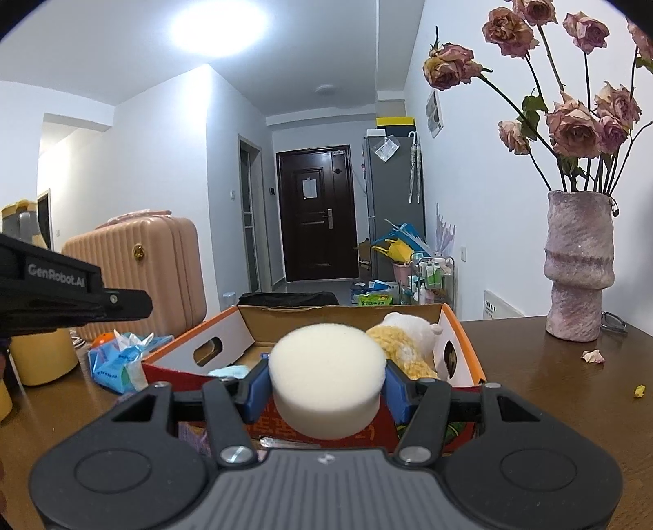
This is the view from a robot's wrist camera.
The Euclidean distance from pixel [456, 276] to the box at pixel [229, 347] measures 69.1 inches.
The plush at pixel [408, 338] and pixel [177, 107] are 126.5 inches apart.
distance from pixel [174, 367] to pixel [371, 520] is roughly 13.1 inches
The photo places the box at pixel [229, 347] at a depth of 16.7 inches.
Along the camera's viewing axis, pixel [177, 107] is 91.8 inches out.
From where the picture was taken, pixel [354, 72] is about 109.8 inches away.
